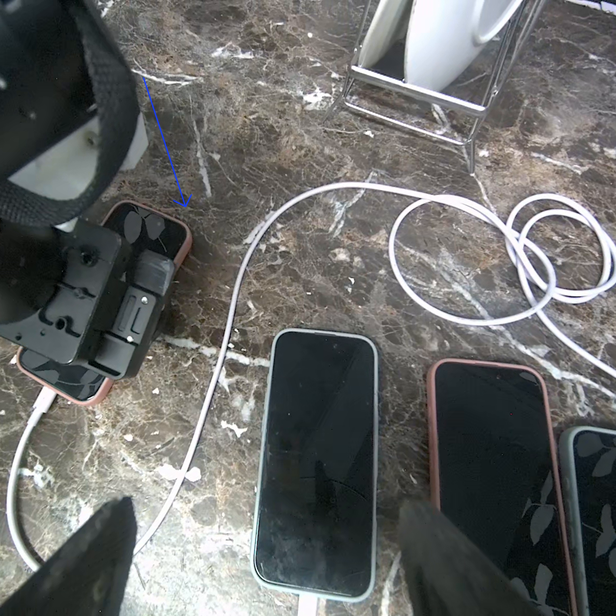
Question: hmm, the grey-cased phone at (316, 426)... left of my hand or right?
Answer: right

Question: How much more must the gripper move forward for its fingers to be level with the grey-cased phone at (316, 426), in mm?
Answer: 111

